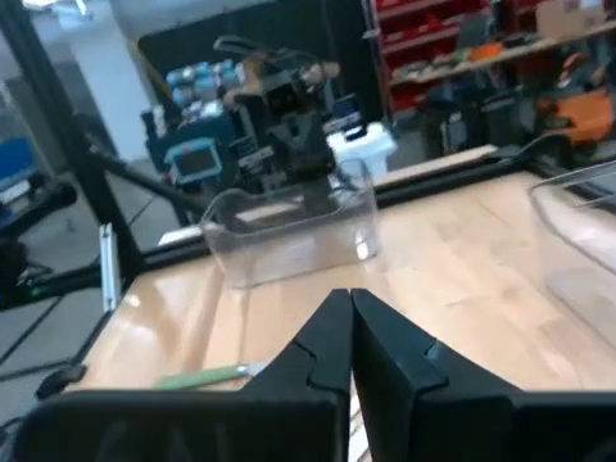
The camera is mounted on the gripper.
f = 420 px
(1) L/R offset to the pale green handle from the tips?
Solution: left by 0.110 m
(2) Find the distance between the pale green handle and the camera.
Solution: 0.433 m
